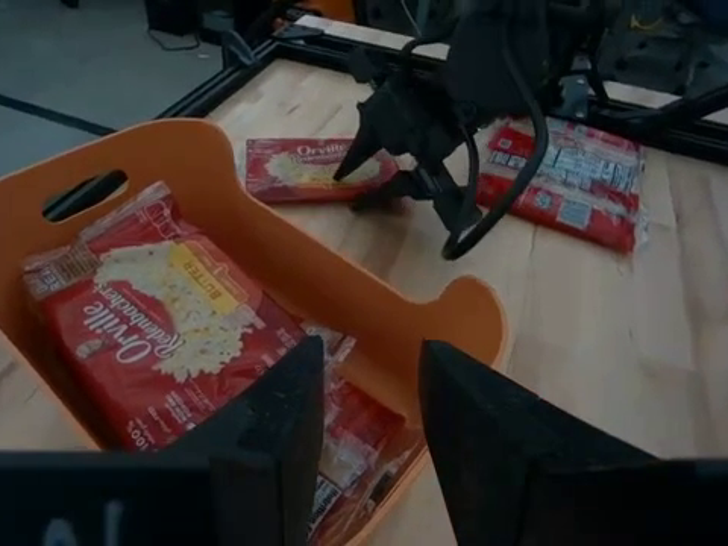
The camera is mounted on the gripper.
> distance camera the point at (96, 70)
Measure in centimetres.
252.3 cm
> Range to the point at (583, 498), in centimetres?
5.1 cm
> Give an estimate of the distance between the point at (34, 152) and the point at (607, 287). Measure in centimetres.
227.3 cm
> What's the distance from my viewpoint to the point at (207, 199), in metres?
0.362 m
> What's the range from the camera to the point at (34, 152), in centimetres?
196.9 cm
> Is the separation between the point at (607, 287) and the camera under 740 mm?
yes
